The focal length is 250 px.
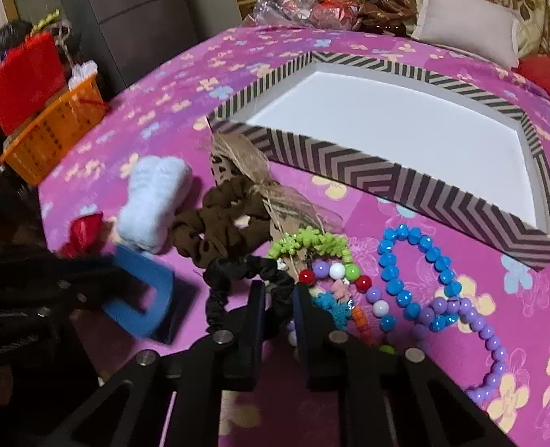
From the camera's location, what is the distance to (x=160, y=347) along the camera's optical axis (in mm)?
138

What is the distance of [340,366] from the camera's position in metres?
0.067

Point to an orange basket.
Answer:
(54,128)

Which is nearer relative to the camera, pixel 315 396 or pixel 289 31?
pixel 315 396

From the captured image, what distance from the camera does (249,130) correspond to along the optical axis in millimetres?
204

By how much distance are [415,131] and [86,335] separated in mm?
364

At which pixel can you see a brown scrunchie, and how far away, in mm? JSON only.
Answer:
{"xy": [220, 214], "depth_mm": 155}

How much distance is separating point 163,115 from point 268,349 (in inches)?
15.24

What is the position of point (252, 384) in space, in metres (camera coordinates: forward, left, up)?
(0.065, 0.007, -0.049)

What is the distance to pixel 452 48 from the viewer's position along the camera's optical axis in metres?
0.514

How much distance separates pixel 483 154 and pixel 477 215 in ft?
0.406

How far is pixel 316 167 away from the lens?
0.192m

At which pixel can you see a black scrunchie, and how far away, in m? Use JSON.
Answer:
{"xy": [241, 271], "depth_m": 0.131}

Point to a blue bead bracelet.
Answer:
[404,262]

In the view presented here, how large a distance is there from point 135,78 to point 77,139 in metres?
0.851

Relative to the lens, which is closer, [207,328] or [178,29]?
[207,328]

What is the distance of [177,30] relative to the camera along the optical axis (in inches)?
40.63

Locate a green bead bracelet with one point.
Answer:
[310,241]

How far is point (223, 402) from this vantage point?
4.43 inches

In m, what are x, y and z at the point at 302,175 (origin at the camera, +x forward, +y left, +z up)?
(0.207, -0.023, 0.041)

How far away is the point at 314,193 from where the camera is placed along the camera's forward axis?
0.192 meters

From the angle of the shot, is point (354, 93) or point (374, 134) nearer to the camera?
point (374, 134)
